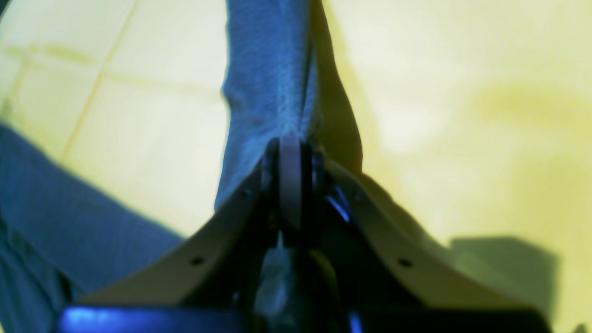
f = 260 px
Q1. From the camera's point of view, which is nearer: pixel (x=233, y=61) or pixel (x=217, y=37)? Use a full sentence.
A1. Comparing pixel (x=233, y=61) and pixel (x=217, y=37), the smaller distance from the camera belongs to pixel (x=233, y=61).

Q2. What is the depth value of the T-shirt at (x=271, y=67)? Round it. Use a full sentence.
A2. The distance from the camera to the T-shirt at (x=271, y=67) comes out to 18 cm.

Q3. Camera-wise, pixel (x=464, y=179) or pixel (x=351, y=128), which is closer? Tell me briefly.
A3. Depth-wise, of pixel (x=464, y=179) and pixel (x=351, y=128), the nearer is pixel (x=464, y=179).

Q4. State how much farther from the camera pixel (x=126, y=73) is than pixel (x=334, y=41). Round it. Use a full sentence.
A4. The depth offset of pixel (x=126, y=73) relative to pixel (x=334, y=41) is 7 cm.

